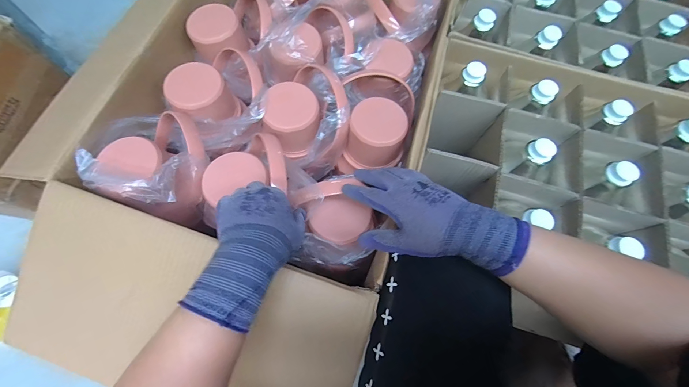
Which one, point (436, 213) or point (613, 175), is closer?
point (436, 213)

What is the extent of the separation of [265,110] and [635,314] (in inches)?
20.31

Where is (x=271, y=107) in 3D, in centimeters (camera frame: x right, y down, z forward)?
(-12.5, -14.7, 50.1)

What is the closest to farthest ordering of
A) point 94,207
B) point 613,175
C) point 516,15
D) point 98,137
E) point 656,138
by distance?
point 94,207
point 98,137
point 613,175
point 656,138
point 516,15

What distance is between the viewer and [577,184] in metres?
0.55

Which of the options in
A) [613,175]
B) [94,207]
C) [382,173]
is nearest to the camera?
[382,173]

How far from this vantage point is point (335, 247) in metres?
0.43

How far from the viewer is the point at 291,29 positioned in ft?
1.79

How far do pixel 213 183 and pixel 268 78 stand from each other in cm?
27.0

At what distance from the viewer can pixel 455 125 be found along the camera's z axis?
2.246 ft

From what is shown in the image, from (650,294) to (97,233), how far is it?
2.151ft

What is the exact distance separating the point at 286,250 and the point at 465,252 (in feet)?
0.63

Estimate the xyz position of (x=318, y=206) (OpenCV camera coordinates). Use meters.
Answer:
(-0.038, 0.018, 0.429)

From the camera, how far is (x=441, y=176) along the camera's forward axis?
581mm

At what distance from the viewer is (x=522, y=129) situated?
2.043 feet

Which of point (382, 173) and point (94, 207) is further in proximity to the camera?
point (94, 207)

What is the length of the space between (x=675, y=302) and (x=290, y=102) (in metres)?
0.52

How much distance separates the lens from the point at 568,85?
2.059 ft

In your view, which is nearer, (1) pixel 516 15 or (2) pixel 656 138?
(2) pixel 656 138

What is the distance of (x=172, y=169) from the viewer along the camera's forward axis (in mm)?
407

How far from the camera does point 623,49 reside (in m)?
0.64

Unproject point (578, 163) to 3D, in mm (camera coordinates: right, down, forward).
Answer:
(444, -58, 556)

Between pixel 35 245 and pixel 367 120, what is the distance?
0.53m
